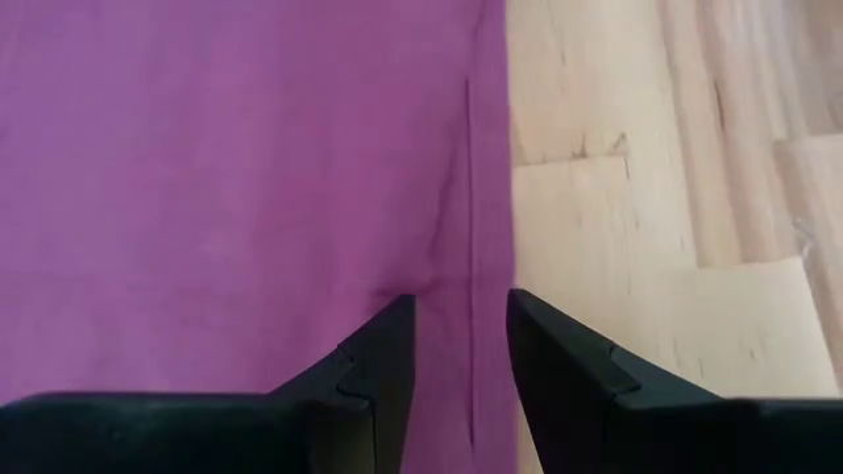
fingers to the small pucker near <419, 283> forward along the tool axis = 1 inch.
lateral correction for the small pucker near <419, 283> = Left.
